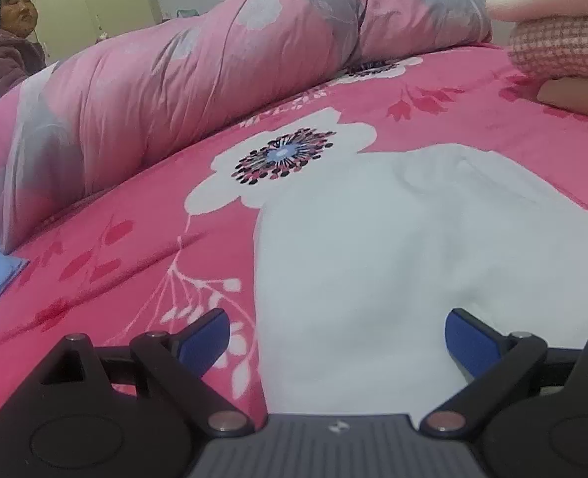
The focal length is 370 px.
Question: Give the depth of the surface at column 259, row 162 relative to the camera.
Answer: 17.8 inches.

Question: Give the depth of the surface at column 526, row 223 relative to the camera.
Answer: 6.8 inches.

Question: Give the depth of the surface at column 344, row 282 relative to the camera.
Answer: 7.2 inches.

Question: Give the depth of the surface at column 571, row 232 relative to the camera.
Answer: 5.9 inches.

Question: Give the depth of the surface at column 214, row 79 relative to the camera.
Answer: 22.5 inches.

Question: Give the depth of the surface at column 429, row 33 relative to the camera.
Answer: 28.0 inches.

